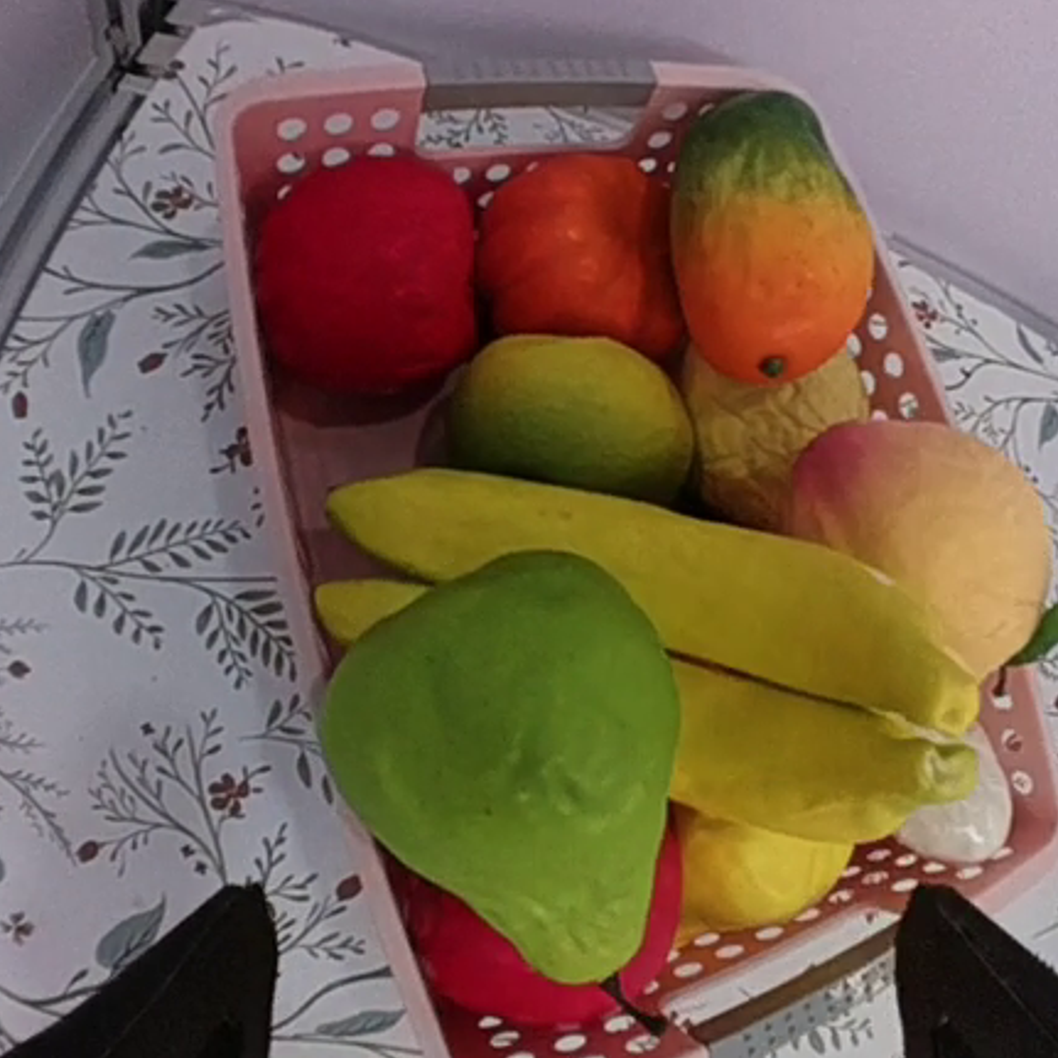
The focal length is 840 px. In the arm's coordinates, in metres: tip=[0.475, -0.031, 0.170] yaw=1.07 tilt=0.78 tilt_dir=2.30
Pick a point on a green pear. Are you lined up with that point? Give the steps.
Green pear: at (506, 732)
Where the gripper would land if it went straight down: (499, 879)
Gap right in the picture ≈ -0.001 m
Gap up in the picture ≈ 0.027 m
Picture right, in the arm's axes = (cos(yaw), sin(yaw)) = (cos(1.07), sin(1.07)) = (0.480, 0.877)
Picture up, in the arm's axes = (-sin(yaw), cos(yaw)) = (-0.877, 0.480)
Move = gap right × picture right + gap up × picture up = -0.001 × (0.480, 0.877) + 0.027 × (-0.877, 0.480) = (-0.024, 0.012) m
Target = tip + move = (0.475, -0.031) + (-0.024, 0.012) = (0.451, -0.019) m
Distance to move = √((-0.024)² + 0.012²) = 0.027 m
Lined up (within 0.02 m)? 0.027 ≥ 0.02, so no
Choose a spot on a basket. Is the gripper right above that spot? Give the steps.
Basket: at (298, 119)
Where the gripper would land if it went straight down: (499, 879)
Gap right in the picture ≈ -0.057 m
Gap up in the picture ≈ 0.199 m
Picture right, in the arm's axes = (cos(yaw), sin(yaw)) = (cos(1.07), sin(1.07)) = (0.480, 0.877)
Picture up, in the arm's axes = (-sin(yaw), cos(yaw)) = (-0.877, 0.480)
Move = gap right × picture right + gap up × picture up = -0.057 × (0.480, 0.877) + 0.199 × (-0.877, 0.480) = (-0.202, 0.046) m
Target = tip + move = (0.475, -0.031) + (-0.202, 0.046) = (0.273, 0.015) m
Distance to move = √((-0.202)² + 0.046²) = 0.207 m
Lined up (within 0.02 m)? 0.207 ≥ 0.02, so no
